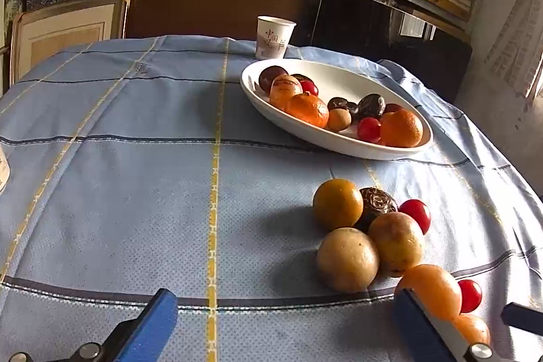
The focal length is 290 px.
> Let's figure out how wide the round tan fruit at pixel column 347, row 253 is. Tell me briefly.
About 1.6 inches, judging by the image.
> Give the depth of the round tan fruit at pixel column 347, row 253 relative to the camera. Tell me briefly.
Roughly 6.6 inches from the viewpoint.
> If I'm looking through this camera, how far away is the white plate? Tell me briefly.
Looks like 16.7 inches.
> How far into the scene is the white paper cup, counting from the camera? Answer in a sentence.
The camera is 17.2 inches from the white paper cup.
